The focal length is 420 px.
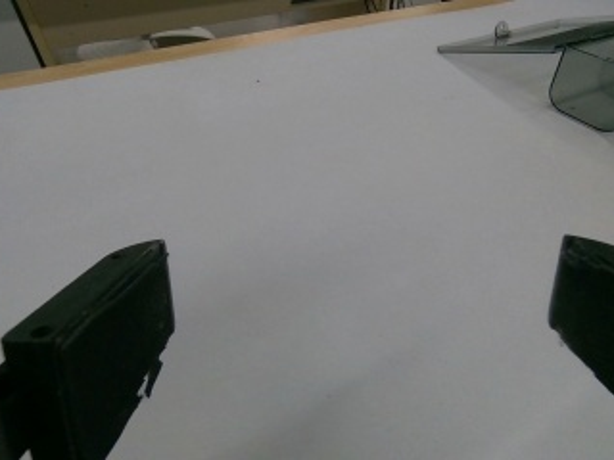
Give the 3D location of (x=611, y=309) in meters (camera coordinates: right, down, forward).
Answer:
(0.057, 0.015, 0.076)

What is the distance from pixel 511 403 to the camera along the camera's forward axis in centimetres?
14.7

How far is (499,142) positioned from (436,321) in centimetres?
15.9

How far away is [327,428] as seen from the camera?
5.59 inches

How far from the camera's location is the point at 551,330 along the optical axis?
0.168 metres

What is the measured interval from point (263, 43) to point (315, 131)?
0.176 meters

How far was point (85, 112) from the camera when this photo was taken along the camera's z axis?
30.9 cm

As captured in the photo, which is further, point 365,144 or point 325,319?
point 365,144

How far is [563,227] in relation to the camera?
214 mm

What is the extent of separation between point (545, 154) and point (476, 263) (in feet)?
0.391

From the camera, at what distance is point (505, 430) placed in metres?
0.140

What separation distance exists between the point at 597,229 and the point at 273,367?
181 millimetres

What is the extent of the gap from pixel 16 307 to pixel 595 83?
359 mm

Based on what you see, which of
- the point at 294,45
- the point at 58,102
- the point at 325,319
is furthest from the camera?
the point at 294,45

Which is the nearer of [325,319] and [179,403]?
[179,403]

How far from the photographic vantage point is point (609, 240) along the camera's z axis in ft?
0.680

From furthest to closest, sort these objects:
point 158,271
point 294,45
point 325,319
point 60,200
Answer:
point 294,45, point 60,200, point 325,319, point 158,271

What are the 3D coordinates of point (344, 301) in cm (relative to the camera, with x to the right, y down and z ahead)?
(1.6, 3.1, 18.1)

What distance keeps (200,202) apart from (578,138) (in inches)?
9.95

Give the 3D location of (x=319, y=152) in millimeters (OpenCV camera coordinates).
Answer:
(8, -50, 267)

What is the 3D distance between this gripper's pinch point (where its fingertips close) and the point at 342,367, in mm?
64

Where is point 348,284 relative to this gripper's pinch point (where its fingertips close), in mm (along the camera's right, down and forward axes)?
(6, 17, 74)

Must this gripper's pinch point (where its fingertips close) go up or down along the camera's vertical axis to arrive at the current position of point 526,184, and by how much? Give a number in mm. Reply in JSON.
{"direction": "up", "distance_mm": 34}

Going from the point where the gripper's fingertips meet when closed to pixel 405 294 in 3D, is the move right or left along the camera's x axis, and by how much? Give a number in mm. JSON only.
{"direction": "right", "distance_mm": 32}

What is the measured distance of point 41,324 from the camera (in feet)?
0.200

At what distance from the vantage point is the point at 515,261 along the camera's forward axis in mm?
197

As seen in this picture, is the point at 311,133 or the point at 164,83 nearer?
the point at 311,133
